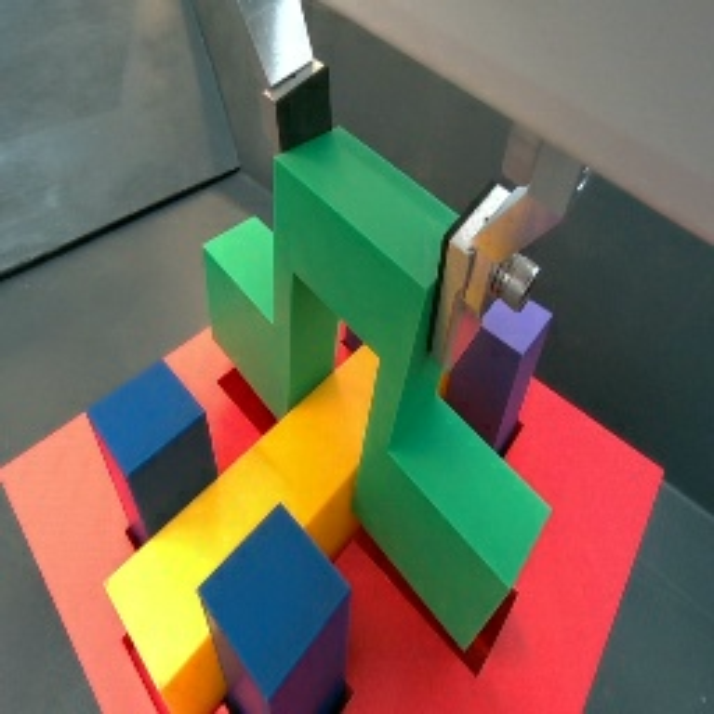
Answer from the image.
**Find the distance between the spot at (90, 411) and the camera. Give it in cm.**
15.0 centimeters

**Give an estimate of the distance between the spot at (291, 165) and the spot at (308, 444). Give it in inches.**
3.4 inches

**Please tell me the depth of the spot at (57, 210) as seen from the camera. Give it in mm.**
389 millimeters

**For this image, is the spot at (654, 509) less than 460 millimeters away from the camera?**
yes

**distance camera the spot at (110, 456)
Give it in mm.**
145 millimeters

